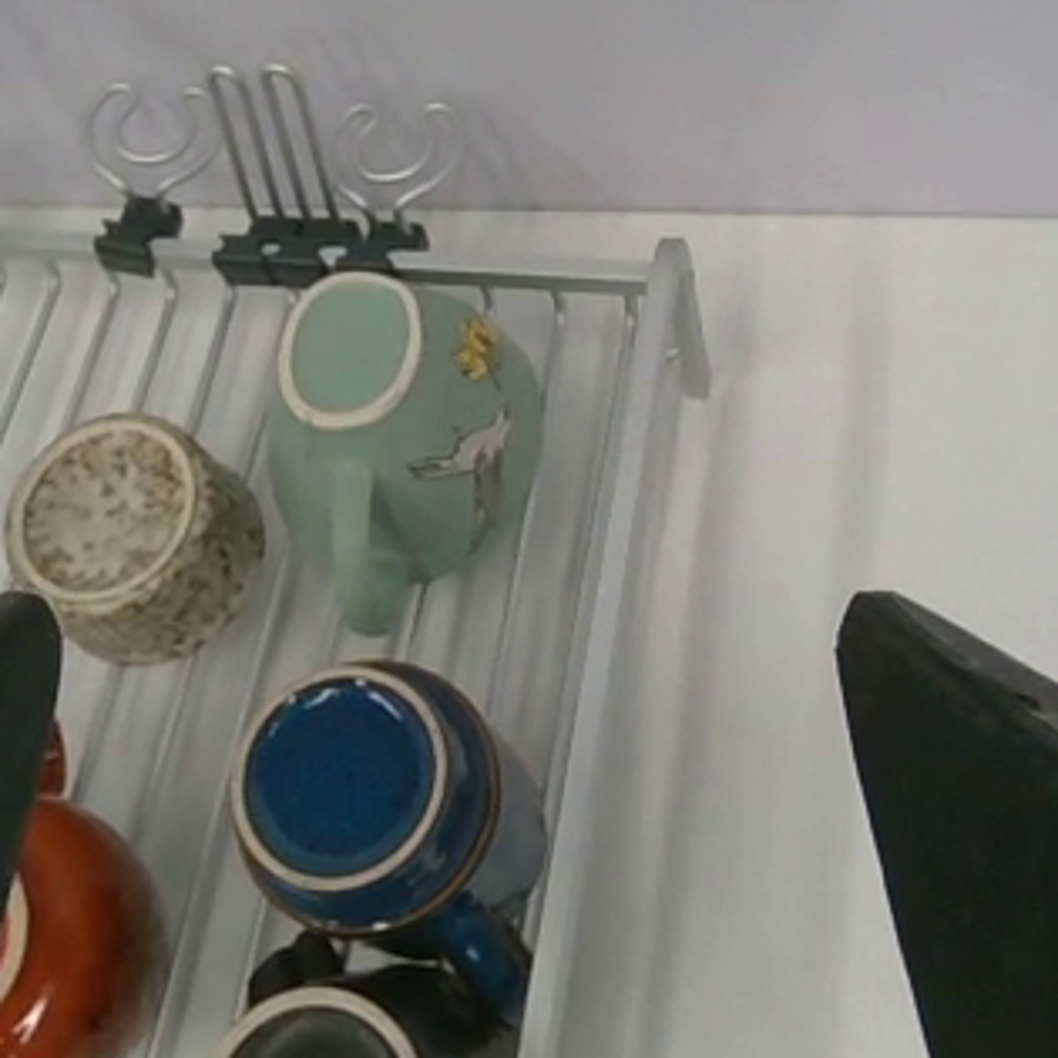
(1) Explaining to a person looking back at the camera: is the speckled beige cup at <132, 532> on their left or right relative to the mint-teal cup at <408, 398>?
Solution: right
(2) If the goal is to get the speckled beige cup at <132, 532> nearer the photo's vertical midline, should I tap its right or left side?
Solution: left
